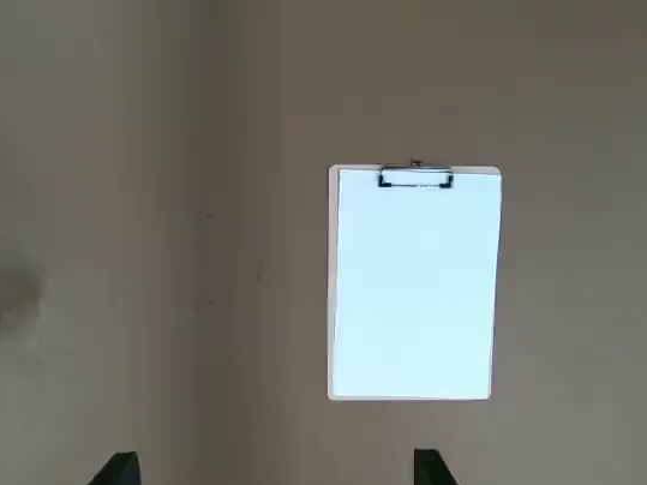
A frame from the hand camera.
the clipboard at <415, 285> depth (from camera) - 611 mm
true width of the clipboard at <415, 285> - 222 mm
